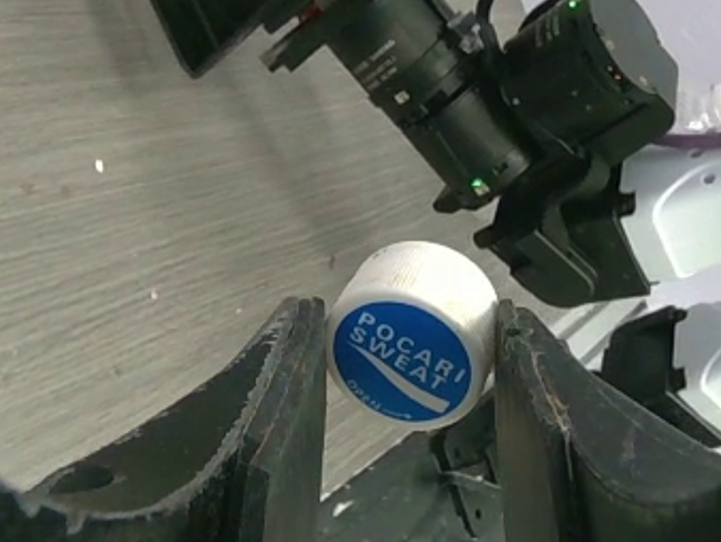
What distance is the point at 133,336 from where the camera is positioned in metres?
0.374

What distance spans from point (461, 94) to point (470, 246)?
242mm

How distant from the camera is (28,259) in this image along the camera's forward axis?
0.344m

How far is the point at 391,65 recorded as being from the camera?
14.39 inches

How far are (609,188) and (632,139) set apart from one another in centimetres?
3.4

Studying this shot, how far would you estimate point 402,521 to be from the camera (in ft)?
1.580

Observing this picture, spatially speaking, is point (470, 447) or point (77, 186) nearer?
point (77, 186)

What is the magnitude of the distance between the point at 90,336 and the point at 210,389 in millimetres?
271

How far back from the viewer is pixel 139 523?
4.3cm

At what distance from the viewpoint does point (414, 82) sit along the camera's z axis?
0.368 m

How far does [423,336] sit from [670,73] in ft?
0.858

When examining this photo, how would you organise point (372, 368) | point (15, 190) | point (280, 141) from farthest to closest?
point (280, 141)
point (15, 190)
point (372, 368)

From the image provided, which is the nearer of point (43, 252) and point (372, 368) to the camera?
point (372, 368)

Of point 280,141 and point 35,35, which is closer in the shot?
point 35,35

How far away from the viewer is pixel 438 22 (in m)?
0.364

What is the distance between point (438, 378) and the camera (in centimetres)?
14.1

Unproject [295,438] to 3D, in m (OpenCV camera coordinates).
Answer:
(-0.007, 0.017, 0.089)

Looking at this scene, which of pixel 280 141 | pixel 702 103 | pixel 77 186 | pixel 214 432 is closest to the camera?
pixel 214 432

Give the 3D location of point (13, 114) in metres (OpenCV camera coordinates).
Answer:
(-0.142, -0.065, 0.352)

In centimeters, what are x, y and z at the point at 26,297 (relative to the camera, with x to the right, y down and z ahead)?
(-13.0, 1.0, 34.0)

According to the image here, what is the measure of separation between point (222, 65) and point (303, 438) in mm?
389

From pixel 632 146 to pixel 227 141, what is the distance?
0.206m

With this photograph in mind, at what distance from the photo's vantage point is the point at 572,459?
0.080 meters
